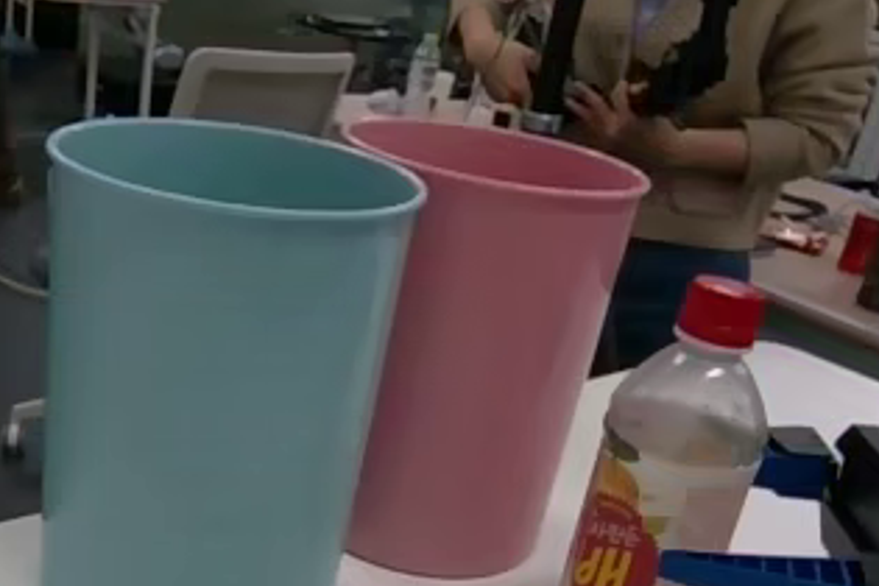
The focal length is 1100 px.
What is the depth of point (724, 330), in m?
0.414
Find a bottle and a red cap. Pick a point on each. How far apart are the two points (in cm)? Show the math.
Bottle: pixel (687, 445), depth: about 41.7 cm
Red cap: pixel (718, 313), depth: about 41.3 cm
Gap across the image: about 5.1 cm
Depth gap = 41.7 - 41.3 = 0.4 cm
Total distance = sqrt(gap across the image^2 + depth gap^2) = sqrt(5.1^2 + 0.4^2) = 5.1 cm
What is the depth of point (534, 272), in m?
0.495
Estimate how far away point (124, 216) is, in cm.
37.5
